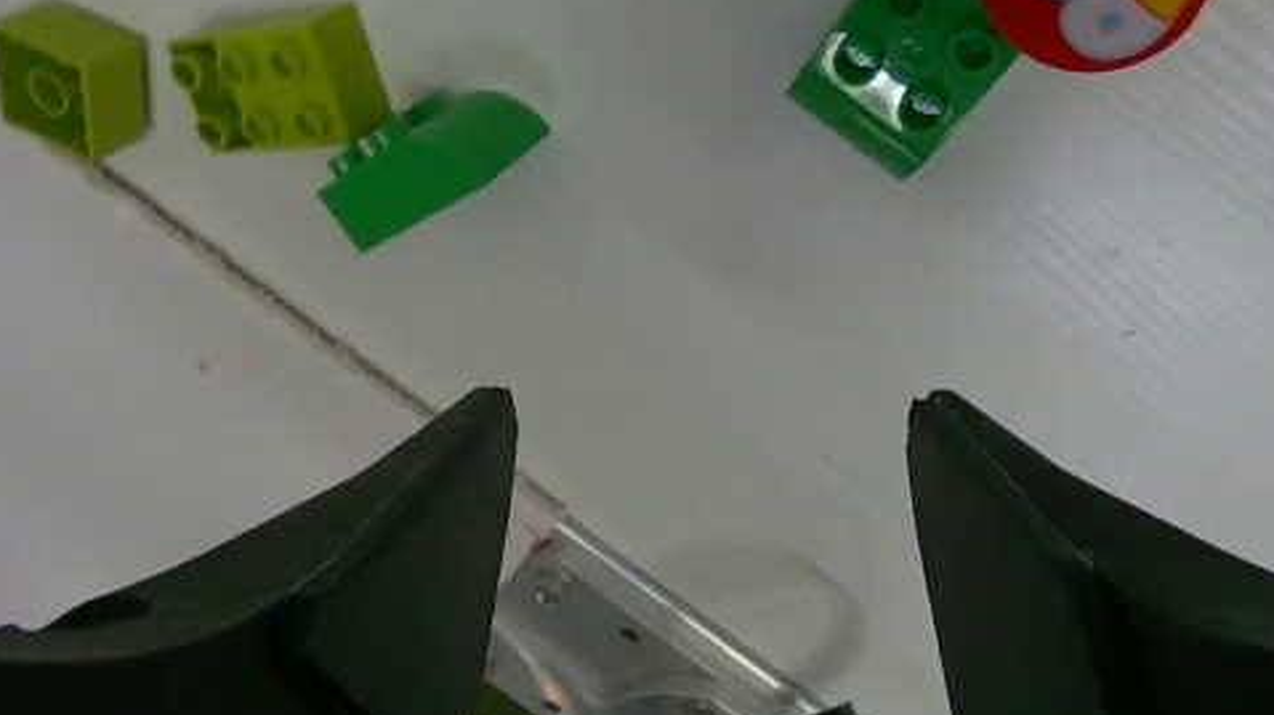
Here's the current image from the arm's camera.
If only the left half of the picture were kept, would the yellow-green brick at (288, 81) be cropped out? no
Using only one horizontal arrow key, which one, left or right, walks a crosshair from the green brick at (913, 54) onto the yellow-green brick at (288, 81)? left
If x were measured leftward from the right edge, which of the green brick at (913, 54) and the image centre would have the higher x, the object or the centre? the centre
